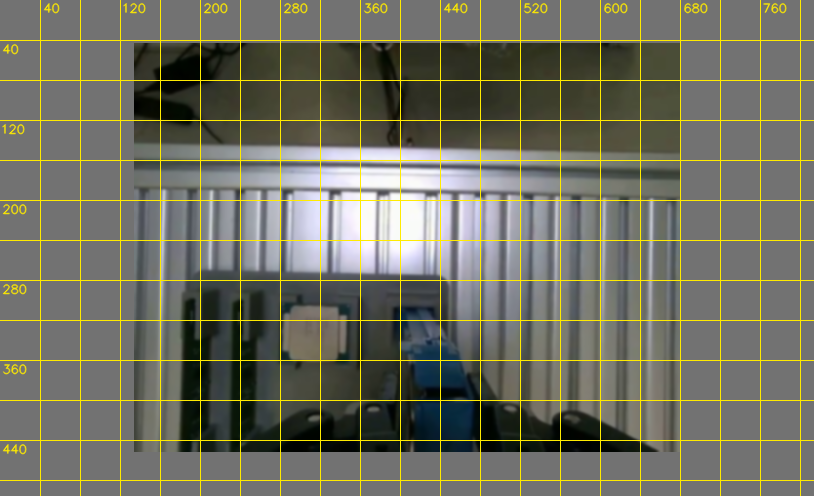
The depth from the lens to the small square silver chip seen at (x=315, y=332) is 250 mm.
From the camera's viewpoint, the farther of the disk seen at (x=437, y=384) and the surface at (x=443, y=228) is the surface at (x=443, y=228).
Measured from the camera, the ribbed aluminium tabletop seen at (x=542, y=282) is 274 mm away.
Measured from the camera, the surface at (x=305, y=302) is 264 mm away.
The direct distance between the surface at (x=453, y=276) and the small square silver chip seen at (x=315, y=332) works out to 116 mm.
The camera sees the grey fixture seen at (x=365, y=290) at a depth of 265 mm.
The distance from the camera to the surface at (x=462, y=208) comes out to 276 mm.
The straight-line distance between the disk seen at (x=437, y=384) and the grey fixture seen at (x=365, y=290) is 168 mm.
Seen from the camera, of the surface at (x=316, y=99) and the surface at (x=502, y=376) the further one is the surface at (x=316, y=99).
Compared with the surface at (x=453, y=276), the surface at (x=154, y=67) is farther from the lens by 837 mm.
